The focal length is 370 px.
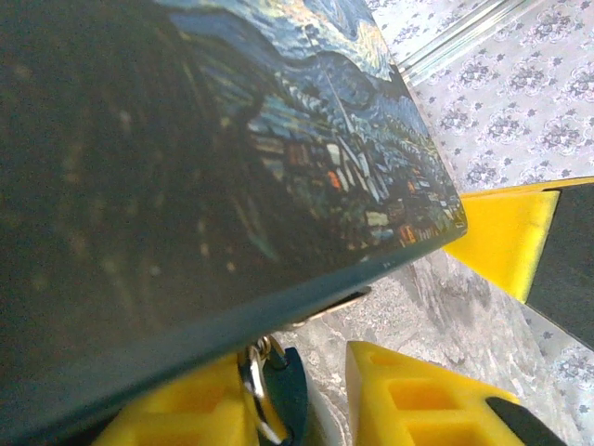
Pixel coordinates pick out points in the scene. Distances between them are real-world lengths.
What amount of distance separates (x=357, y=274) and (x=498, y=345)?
1.321ft

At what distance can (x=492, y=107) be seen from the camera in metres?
0.652

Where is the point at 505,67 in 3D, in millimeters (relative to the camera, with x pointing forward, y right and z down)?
(640, 362, -277)

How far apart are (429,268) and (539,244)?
0.671 feet

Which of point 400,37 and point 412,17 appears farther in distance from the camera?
point 400,37

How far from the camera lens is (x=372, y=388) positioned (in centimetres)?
6.5

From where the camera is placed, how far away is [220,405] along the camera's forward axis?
61mm

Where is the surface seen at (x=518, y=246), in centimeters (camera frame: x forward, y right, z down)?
(11.1, 6.7, 0.7)

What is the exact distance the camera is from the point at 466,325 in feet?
1.059

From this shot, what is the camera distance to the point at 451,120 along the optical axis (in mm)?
692

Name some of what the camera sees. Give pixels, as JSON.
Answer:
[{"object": "padlock", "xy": [286, 392]}, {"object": "steel ring", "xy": [252, 381]}]

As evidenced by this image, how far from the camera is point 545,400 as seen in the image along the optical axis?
1.446 feet

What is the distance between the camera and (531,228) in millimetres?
109

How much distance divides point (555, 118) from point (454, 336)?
1.655 feet

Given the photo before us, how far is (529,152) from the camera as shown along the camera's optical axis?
61.7 centimetres

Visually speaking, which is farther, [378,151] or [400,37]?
[400,37]

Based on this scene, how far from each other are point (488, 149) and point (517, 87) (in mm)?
112
